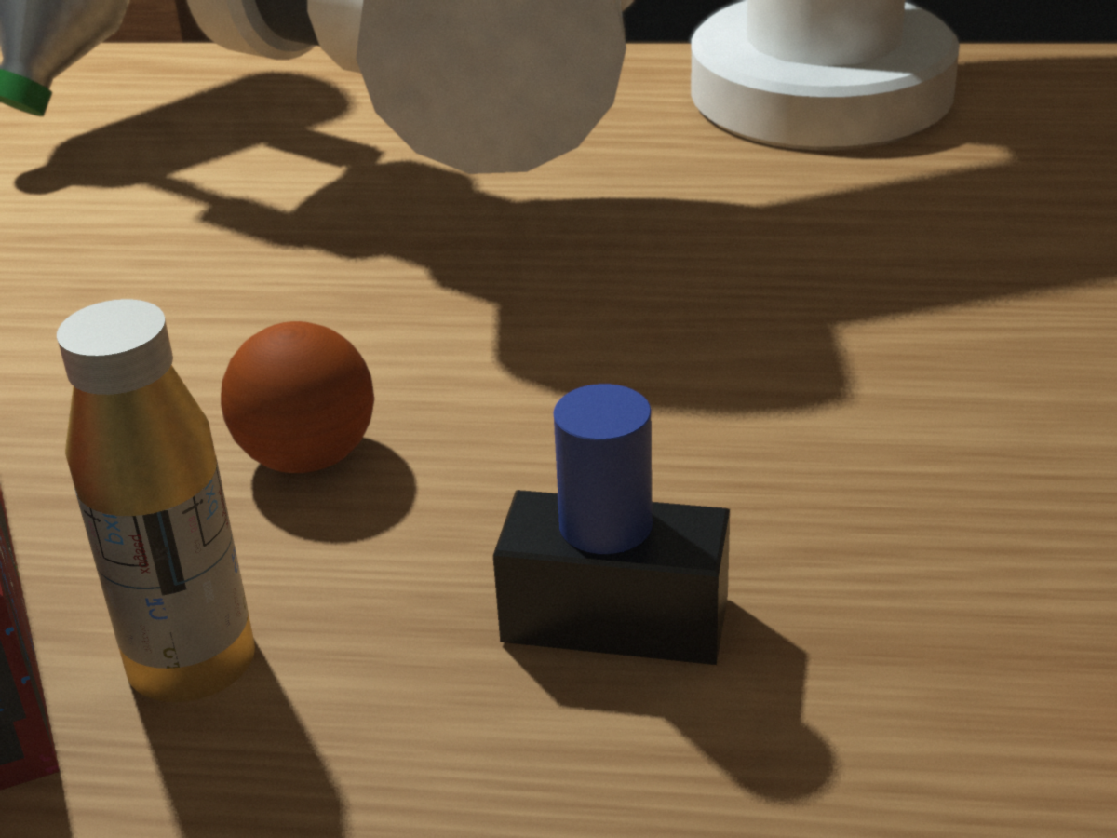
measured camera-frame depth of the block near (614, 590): 49.4 cm.
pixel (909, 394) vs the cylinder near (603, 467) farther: Pixel (909, 394).
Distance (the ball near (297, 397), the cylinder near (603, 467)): 14.2 cm.
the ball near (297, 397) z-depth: 56.2 cm.
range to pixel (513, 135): 65.0 cm.
